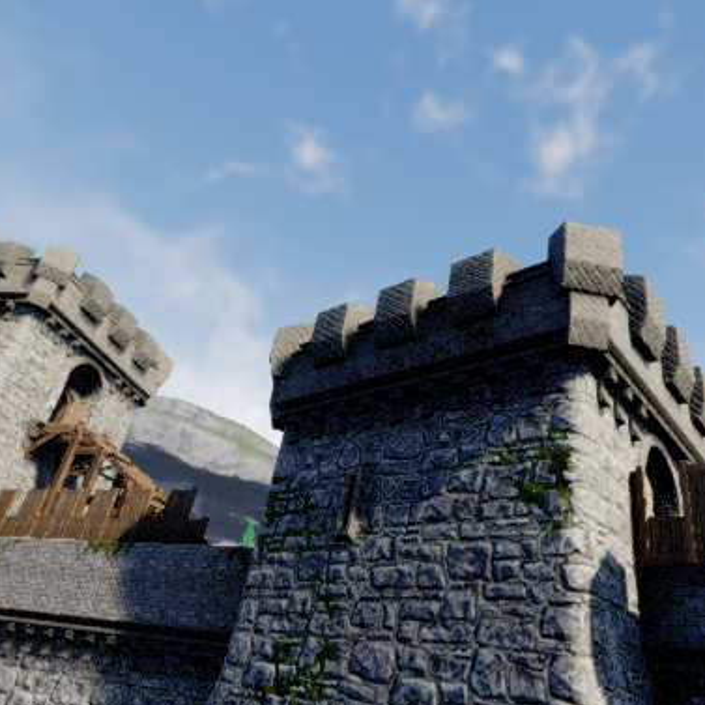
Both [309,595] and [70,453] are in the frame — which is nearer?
[309,595]

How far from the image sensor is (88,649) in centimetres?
2076

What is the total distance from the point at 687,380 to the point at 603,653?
8978 mm

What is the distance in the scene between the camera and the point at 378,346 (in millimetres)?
16685

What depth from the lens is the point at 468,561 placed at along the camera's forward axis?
484 inches

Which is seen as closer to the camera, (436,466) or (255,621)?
(436,466)

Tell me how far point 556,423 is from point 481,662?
4.94 meters

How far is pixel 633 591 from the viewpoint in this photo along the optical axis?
1199 centimetres

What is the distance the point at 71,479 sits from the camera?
32.1 meters

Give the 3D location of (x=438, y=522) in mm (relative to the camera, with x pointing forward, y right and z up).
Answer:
(13283, 1988, -3849)

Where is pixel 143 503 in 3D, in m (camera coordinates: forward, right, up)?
(23.58, -7.85, -5.83)

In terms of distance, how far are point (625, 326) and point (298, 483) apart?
981 cm

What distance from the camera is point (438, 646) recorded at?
11.8 meters

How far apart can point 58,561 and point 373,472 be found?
14389 mm

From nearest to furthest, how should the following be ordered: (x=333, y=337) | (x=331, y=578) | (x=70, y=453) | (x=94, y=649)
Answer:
(x=331, y=578), (x=333, y=337), (x=94, y=649), (x=70, y=453)

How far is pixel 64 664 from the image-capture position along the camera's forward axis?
21.1m

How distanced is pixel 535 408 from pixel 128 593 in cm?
1554

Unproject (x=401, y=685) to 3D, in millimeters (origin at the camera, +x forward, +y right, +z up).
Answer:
(11984, 1034, -6751)

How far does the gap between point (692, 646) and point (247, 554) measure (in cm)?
1298

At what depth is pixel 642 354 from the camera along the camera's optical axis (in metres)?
14.7

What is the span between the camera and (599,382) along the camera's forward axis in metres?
13.1

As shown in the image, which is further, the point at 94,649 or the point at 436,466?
the point at 94,649

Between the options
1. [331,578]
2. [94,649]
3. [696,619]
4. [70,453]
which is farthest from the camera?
[70,453]
